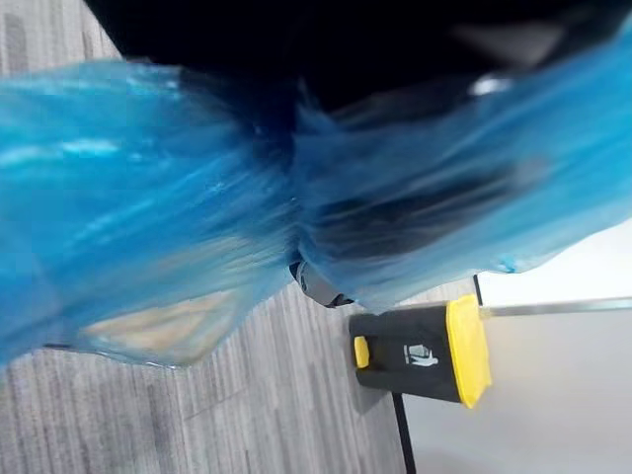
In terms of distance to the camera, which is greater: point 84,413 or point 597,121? Point 84,413
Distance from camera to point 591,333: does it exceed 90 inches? No
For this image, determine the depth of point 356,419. Approximately 46.0 inches
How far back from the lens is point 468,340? Approximately 40.8 inches
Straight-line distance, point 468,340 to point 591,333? Approximately 17.9 inches
